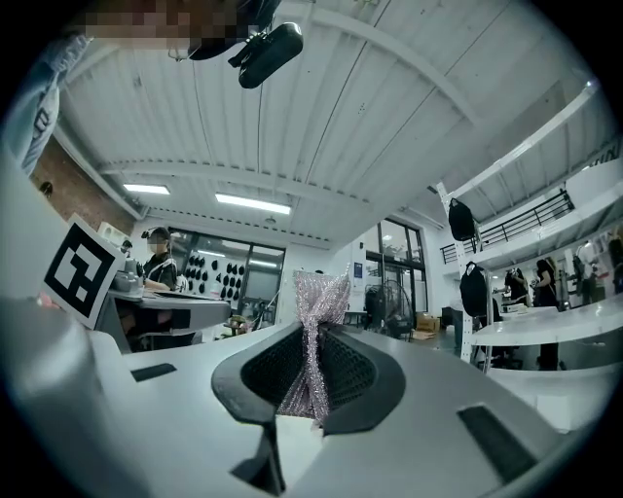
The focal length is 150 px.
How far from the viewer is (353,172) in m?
1.871

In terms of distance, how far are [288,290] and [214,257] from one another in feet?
6.731

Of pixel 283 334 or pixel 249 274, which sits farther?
pixel 249 274

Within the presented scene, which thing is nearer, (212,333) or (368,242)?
(212,333)

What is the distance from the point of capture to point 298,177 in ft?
6.691

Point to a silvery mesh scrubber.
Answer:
(318, 297)

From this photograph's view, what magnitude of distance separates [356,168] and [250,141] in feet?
4.651

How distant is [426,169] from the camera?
1.375 m

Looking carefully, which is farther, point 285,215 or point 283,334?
point 285,215

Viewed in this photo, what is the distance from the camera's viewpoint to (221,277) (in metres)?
3.184

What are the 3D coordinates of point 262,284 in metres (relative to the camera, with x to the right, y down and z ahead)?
(-1.261, 0.859, 3.463)

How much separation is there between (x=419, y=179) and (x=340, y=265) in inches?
112.71

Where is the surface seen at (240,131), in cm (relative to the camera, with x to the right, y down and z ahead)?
(-84.8, -139.2, 133.2)

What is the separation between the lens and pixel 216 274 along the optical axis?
3.136 metres

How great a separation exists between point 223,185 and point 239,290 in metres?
2.371

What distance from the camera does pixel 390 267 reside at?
466.1 centimetres

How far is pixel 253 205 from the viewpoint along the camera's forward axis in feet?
6.993

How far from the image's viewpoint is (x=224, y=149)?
1.538 metres
